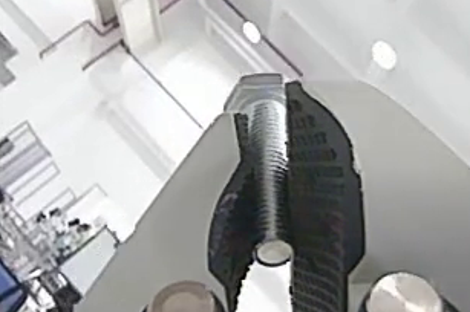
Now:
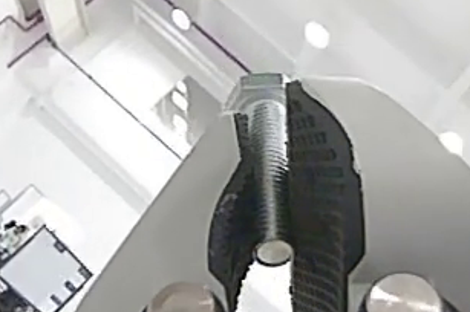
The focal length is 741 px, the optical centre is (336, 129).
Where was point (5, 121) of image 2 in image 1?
[76, 121]
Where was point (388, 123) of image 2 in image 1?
moved
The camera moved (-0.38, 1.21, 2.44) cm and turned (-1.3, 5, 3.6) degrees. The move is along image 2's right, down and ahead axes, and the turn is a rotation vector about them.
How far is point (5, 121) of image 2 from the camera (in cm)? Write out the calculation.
Match in image 1: (76, 121)
Lens distortion: small
Corrected for the turn = (76, 121) rotated by (1.3, -5, -3.6) degrees = (0, 123)
Parallax in x = 0 - 5 = -5 px, too small to triangulate
Depth by eye ~ 681.2 cm
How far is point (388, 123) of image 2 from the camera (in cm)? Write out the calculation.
Match in image 1: it moved, so can't triangulate
Depth by eye ~ 11.4 cm
